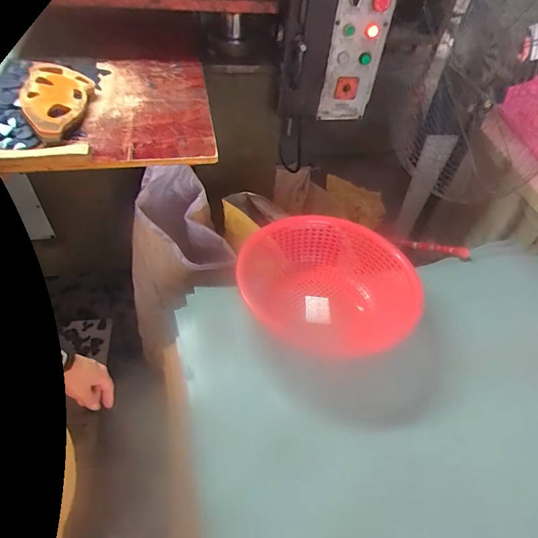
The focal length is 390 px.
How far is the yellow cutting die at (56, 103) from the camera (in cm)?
74.7
